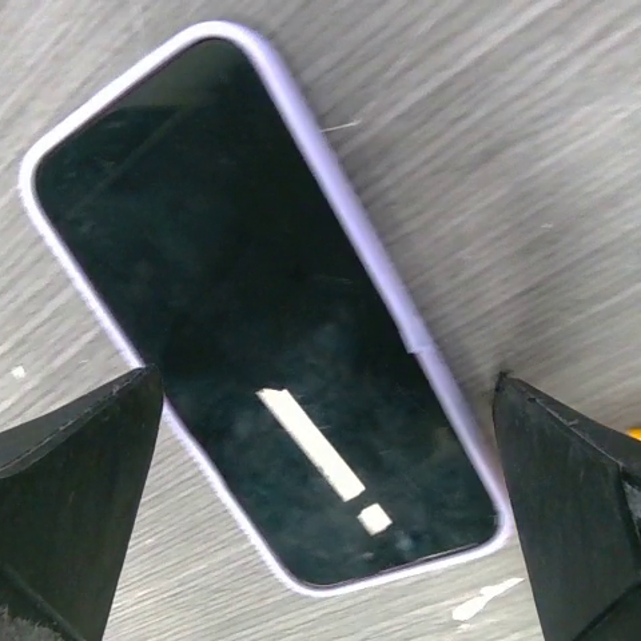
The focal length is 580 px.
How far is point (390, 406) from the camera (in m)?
0.147
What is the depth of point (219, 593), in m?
0.203
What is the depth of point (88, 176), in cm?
14.4
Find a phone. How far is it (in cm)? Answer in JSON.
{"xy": [192, 206], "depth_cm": 14.0}
